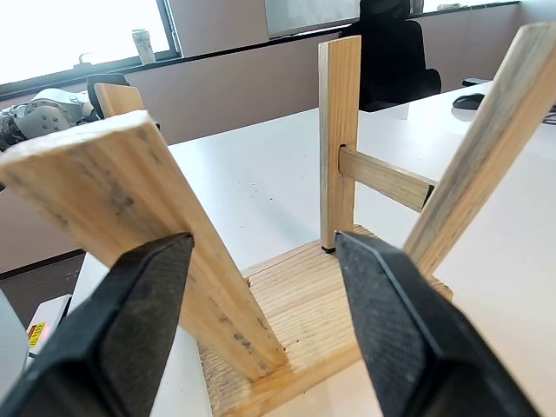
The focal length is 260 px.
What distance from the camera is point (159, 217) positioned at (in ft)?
0.31

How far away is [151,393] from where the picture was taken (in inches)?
2.77

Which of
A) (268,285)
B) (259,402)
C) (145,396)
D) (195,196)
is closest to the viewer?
(145,396)

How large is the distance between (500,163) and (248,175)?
0.48 m

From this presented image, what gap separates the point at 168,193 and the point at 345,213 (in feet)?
0.71

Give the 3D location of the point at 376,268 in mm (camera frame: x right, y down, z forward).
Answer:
(27, 12, 71)

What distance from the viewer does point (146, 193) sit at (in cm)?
8.8

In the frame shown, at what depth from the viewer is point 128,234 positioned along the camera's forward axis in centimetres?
9.3

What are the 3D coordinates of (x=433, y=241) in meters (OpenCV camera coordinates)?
(0.095, 0.011, 0.157)

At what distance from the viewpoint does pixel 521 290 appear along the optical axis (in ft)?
0.84

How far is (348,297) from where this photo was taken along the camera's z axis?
0.304 feet

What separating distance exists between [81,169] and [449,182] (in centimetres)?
15.8

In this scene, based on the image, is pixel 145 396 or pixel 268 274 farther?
pixel 268 274

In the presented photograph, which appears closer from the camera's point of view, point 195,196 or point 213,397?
point 195,196

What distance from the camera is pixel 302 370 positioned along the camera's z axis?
0.661 feet

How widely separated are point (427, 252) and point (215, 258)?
0.425 feet

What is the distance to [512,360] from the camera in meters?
0.21

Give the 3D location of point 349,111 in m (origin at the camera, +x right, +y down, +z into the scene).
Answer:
(0.062, -0.092, 0.217)

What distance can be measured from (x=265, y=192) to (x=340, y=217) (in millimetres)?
240

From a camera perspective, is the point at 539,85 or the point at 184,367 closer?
the point at 539,85

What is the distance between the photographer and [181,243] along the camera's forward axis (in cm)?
9.2

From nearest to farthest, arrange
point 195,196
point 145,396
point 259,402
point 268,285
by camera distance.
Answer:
point 145,396 < point 195,196 < point 259,402 < point 268,285

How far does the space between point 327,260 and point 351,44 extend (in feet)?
0.65
